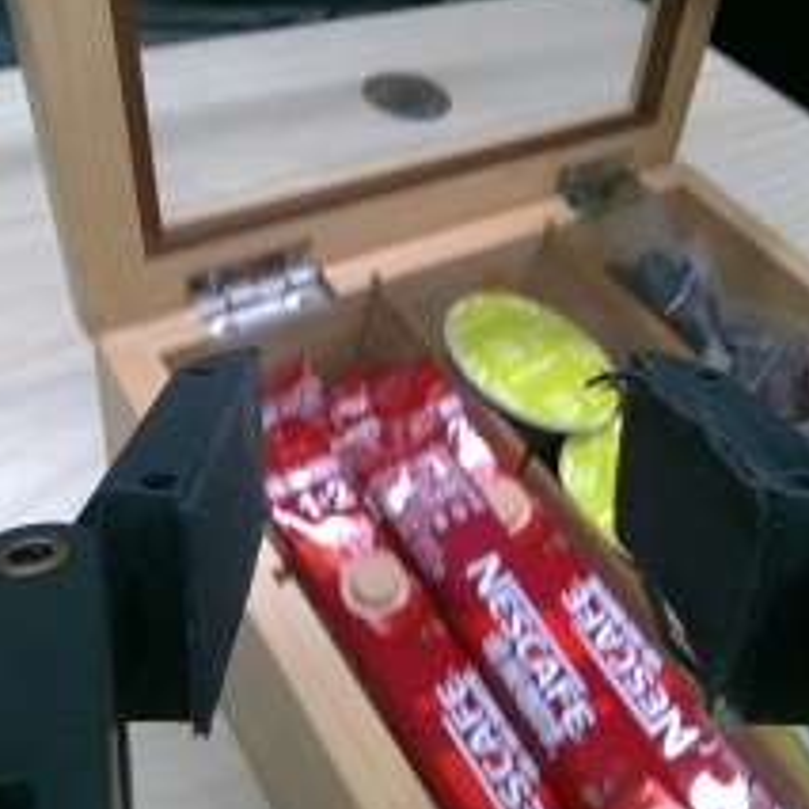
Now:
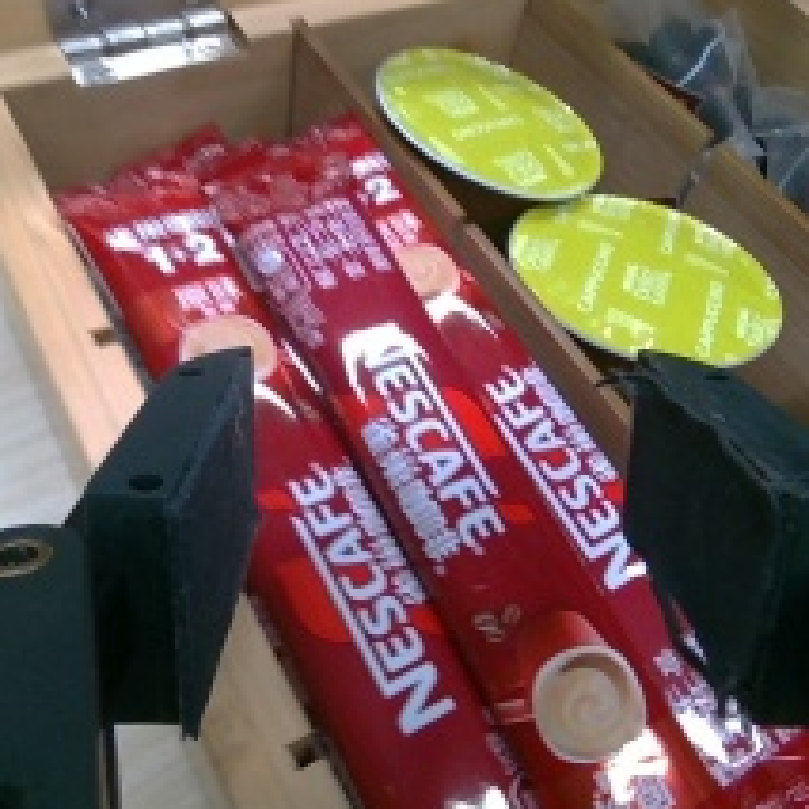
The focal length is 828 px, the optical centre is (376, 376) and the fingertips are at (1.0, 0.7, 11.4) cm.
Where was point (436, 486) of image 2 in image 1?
[543, 690]
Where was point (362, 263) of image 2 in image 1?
[464, 505]
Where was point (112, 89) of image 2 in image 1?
[234, 339]
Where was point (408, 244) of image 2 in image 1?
[488, 480]
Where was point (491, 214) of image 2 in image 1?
[544, 445]
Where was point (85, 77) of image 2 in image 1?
[214, 333]
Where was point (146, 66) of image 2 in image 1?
[259, 319]
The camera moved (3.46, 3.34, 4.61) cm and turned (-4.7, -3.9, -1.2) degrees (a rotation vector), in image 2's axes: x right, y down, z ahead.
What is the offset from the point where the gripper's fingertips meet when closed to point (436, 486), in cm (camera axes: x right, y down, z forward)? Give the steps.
In image 1: (543, 690)
Lens distortion: small
Without the rotation = (543, 690) rotated by (4.7, 3.9, 1.2) degrees = (591, 623)
Disparity in x = 591 - 436 = 155 px
Pixels from centre = 591 - 376 = 215 px
Depth = (focal length × move right - pixels from centre × move ahead) / disparity = (828 × 3.46 - 215 × 4.61) / 155 = (2864.88 - 991.15) / 155 = 1873.73 / 155 = 12.1 cm
Right of the camera = (x - centre x) × depth / focal length = (436 - 376) × 12.1 / 828 = 0.9 cm
Down from the camera = (y - centre y) × depth / focal length = (486 - 376) × 12.1 / 828 = 1.6 cm
Offset = (right, down, depth) - fingertips = (0.9, 1.6, 12.1) - (1.0, 0.7, 11.4) = (-0.1, 0.9, 0.7) cm
Between the fingers? maybe
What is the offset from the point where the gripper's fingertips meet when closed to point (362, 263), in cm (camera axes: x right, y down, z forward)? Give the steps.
In image 1: (464, 505)
Lens distortion: small
Without the rotation = (464, 505) rotated by (4.7, 3.9, 1.2) degrees = (518, 439)
Disparity in y = 439 - 263 = 176 px
Pixels from centre = 439 - 376 = 63 px
Depth = (focal length × move down - pixels from centre × move ahead) / disparity = (828 × 3.34 - 63 × 4.61) / 176 = (2765.52 - 290.43) / 176 = 2475.09 / 176 = 14.1 cm
Right of the camera = (x - centre x) × depth / focal length = (362 - 376) × 14.1 / 828 = -0.2 cm
Down from the camera = (y - centre y) × depth / focal length = (263 - 376) × 14.1 / 828 = -1.9 cm
Offset = (right, down, depth) - fingertips = (-0.2, -1.9, 14.1) - (1.0, 0.7, 11.4) = (-1.2, -2.6, 2.7) cm
Between the fingers? no
